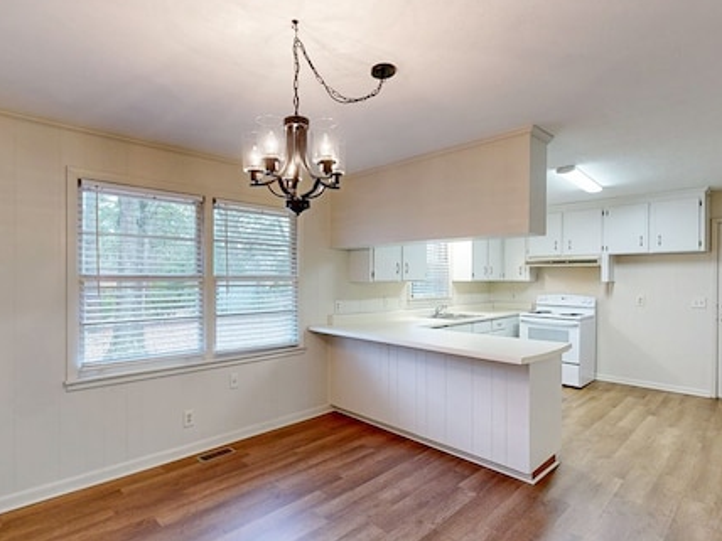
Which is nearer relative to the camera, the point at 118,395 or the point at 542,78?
the point at 542,78

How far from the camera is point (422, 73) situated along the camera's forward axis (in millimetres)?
2161

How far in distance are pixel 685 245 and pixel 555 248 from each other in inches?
53.6

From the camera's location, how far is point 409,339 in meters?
3.41

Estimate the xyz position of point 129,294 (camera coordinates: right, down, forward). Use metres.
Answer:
(-1.68, 0.17, 2.97)

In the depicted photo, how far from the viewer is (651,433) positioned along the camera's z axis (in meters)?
3.91

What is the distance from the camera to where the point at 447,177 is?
3391 mm

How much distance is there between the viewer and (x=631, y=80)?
228 centimetres

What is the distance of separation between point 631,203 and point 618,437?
9.69 feet

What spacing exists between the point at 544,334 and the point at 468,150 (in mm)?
3292

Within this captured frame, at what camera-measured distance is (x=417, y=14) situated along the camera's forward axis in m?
1.67

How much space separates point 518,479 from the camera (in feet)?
9.80

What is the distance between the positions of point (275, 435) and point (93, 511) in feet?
4.90

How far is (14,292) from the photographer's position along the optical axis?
8.17 ft

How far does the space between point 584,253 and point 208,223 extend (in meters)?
4.74

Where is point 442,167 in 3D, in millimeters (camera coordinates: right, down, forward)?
(627, -801, 3432)

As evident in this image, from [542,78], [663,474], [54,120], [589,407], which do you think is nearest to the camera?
[542,78]

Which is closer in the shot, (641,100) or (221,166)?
(641,100)

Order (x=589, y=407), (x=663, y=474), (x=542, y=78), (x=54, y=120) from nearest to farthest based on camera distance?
(x=542, y=78)
(x=54, y=120)
(x=663, y=474)
(x=589, y=407)

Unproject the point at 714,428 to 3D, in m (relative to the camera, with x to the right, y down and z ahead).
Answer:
(3.18, 1.45, 4.08)

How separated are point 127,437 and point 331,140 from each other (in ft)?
8.49

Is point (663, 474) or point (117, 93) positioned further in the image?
point (663, 474)

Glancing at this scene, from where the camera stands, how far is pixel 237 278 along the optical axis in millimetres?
3581
